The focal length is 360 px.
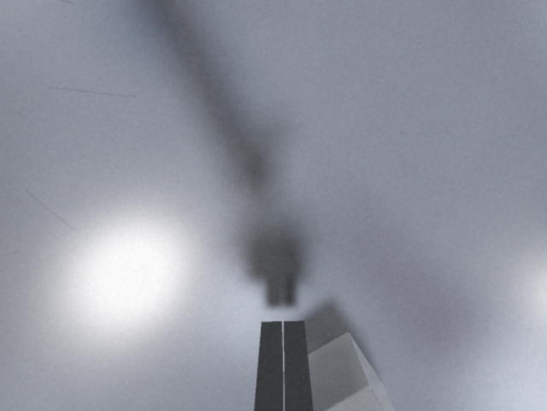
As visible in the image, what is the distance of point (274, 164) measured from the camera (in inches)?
5.56

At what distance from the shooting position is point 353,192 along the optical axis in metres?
0.144

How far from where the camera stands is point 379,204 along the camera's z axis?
0.476ft

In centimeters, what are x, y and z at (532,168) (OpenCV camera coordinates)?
(10.4, -1.5, 14.3)

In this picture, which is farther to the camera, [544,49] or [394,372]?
[394,372]

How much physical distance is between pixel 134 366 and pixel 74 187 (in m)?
0.082

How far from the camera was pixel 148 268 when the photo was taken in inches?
5.88

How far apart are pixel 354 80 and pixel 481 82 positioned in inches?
1.91

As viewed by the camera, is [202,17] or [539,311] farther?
[539,311]

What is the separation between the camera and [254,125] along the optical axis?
0.138 m

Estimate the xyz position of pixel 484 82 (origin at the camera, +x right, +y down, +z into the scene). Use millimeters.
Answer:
(80, -47, 136)

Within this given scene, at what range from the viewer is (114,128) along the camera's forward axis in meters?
0.138

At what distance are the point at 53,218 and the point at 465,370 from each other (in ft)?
0.620

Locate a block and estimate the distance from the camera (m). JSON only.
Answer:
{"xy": [345, 379], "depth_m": 0.132}

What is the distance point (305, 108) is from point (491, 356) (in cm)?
13.7

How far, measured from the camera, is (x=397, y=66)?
13.4 cm

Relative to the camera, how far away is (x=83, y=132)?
0.138 meters
